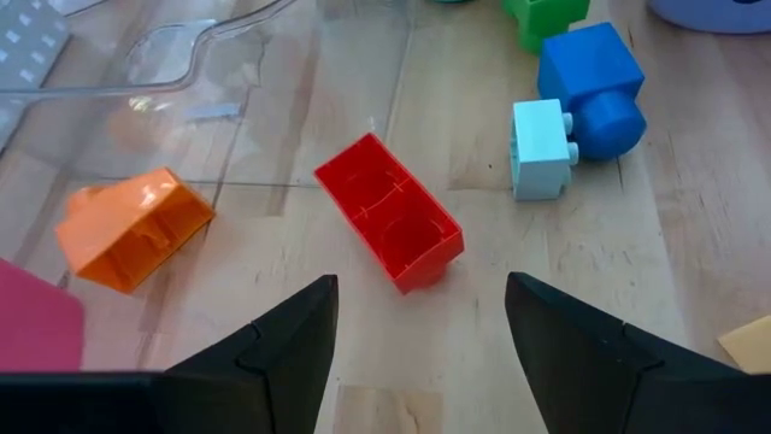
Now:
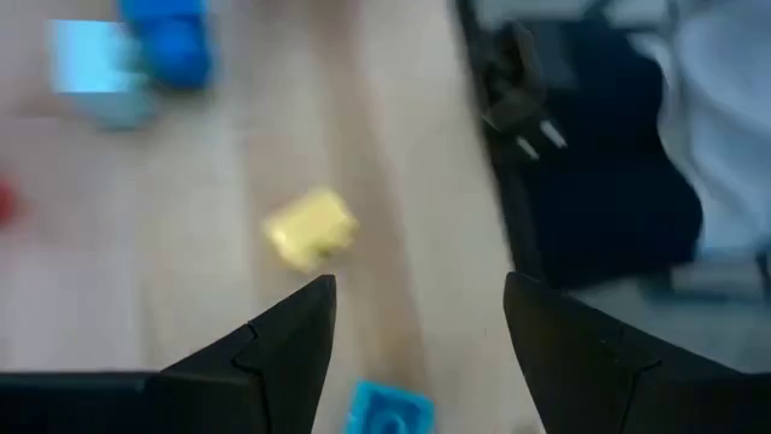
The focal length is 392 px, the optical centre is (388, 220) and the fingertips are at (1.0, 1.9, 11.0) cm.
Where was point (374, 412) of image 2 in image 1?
out of view
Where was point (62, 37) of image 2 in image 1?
[515, 115]
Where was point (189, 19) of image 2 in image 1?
[627, 89]
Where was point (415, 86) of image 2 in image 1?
out of view
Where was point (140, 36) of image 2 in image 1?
[572, 111]
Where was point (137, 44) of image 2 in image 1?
[571, 117]
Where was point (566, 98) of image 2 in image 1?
out of view
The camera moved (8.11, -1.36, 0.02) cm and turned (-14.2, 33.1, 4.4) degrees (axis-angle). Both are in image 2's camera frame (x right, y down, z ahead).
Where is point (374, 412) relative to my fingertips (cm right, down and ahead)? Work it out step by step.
Match in image 1: out of view, so can't triangulate
Estimated depth ≈ 16.2 cm
Right of the camera = (x - centre x) * depth / focal length = (374 - 388) * 16.2 / 392 = -0.6 cm
Down from the camera = (y - centre y) * depth / focal length = (412 - 220) * 16.2 / 392 = 7.9 cm
From the fingertips = (right, down, depth) - fingertips = (-0.6, 7.9, 16.2) - (1.0, 1.9, 11.0) = (-1.6, 6.0, 5.2) cm
Between the fingers? no
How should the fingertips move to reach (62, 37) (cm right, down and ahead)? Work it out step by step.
Match in image 1: (515, 115)
Lens distortion: small
With the camera's turn undone = (515, 115) rotated by (14.2, -33.1, -4.4) degrees = (268, -1)
Parallax in x = 268 - 62 = 206 px
Pixels from centre = 268 - 388 = -120 px
Depth = (focal length * move right - pixels from centre * move ahead) / parallax = (392 * 8.11 - (-120) * 0.02) / 206 = (3179.12 - (-2.4)) / 206 = 3181.52 / 206 = 15.4 cm
Right of the camera ≈ -13.0 cm
Down from the camera ≈ -7.3 cm
From the fingertips = (right, down, depth) - fingertips = (-13.0, -7.3, 15.4) - (1.0, 1.9, 11.0) = (-14.0, -9.2, 4.4) cm
Between the fingers? no
